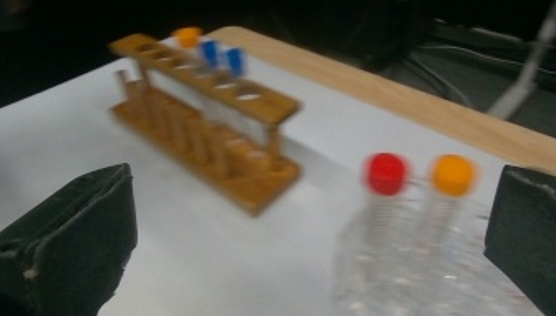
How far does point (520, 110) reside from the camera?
1439 millimetres

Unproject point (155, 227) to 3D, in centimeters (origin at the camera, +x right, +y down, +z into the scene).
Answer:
(-10.7, 6.0, 31.3)

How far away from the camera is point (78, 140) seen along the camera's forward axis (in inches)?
16.11

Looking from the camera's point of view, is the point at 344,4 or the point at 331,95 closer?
the point at 331,95

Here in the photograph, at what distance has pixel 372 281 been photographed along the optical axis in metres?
0.22

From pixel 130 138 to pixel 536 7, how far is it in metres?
2.07

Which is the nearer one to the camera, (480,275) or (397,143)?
(480,275)

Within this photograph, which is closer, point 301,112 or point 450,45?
point 301,112

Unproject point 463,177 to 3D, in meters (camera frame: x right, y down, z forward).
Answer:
(0.090, 0.009, 0.175)

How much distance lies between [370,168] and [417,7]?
1533mm

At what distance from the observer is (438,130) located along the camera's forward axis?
42.5 cm

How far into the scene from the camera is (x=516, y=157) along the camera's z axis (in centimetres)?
38.5

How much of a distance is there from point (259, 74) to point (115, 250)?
0.45m

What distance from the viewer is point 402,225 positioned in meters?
0.22

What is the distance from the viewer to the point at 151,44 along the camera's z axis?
38.6cm

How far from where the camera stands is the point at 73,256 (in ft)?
0.21

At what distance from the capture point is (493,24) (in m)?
1.89

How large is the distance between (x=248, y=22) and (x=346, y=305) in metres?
1.57

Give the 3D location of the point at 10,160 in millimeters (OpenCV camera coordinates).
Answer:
(-292, 3, 387)

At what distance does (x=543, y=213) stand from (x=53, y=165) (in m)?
0.42

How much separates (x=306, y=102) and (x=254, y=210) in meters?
0.19

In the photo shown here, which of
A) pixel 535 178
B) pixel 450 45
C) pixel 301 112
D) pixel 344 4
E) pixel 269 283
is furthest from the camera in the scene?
pixel 450 45

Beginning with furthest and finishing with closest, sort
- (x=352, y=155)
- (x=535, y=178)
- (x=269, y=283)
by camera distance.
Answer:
(x=352, y=155) > (x=269, y=283) > (x=535, y=178)
